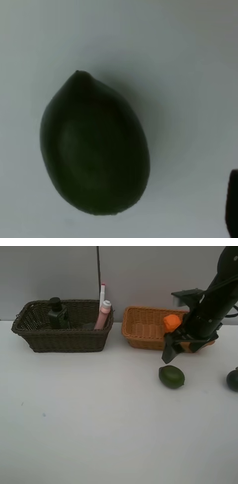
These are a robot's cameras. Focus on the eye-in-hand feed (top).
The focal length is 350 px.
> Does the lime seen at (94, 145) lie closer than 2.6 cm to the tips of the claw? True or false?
false
